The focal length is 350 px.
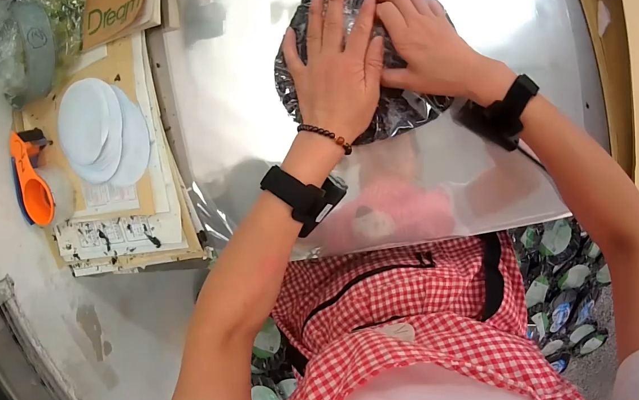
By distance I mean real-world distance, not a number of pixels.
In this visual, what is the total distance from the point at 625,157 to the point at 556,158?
0.21 m

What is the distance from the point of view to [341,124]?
31.9cm

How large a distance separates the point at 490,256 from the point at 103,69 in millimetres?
578

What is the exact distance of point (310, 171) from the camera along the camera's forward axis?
0.32 metres

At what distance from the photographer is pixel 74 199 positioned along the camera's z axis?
456mm

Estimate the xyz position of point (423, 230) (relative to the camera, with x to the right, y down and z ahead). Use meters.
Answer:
(0.147, 0.044, 0.475)

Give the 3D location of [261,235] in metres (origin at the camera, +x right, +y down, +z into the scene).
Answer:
(-0.051, 0.031, 0.302)

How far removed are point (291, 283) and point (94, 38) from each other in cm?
46.8

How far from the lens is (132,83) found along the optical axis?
0.39m

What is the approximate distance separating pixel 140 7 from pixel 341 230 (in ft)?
1.54

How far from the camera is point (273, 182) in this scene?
1.050ft

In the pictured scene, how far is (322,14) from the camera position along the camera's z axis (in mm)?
312

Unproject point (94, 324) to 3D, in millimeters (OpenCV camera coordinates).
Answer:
(-440, 245, 541)

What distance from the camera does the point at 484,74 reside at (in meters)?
0.27

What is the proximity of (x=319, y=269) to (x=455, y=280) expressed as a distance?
20.5 cm

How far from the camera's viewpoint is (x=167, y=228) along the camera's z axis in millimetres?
437

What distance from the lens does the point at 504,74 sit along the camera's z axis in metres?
0.27

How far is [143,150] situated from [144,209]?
81 millimetres
